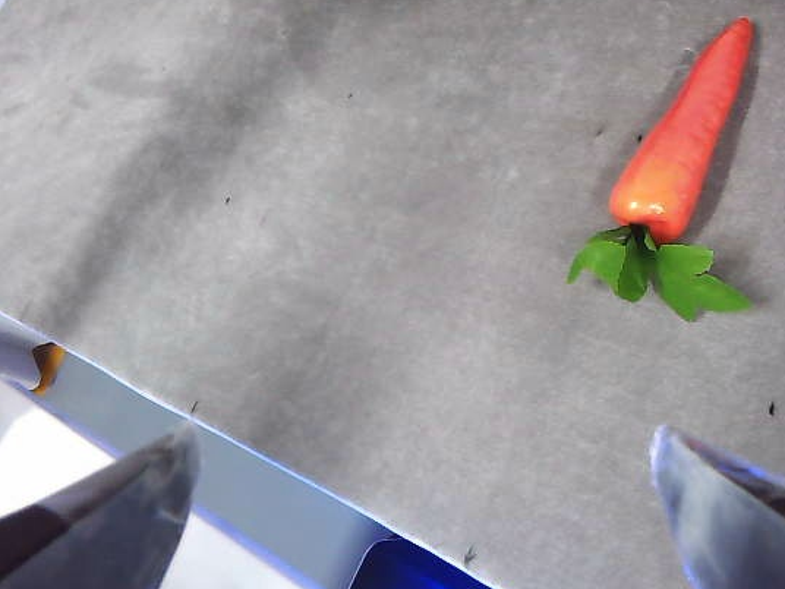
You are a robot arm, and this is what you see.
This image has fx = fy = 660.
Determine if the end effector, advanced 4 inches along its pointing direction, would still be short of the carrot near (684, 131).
Yes

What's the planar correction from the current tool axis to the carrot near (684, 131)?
Right: 12.8 centimetres, then up: 3.9 centimetres

